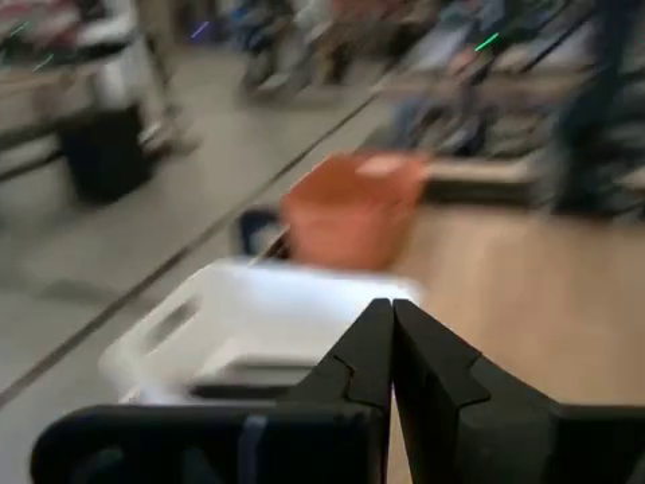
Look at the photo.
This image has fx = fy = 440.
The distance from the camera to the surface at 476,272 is 0.5 m.
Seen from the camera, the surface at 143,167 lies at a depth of 3.3 m.
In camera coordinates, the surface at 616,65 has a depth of 0.5 m.
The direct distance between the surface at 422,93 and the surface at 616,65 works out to 1.1 m.
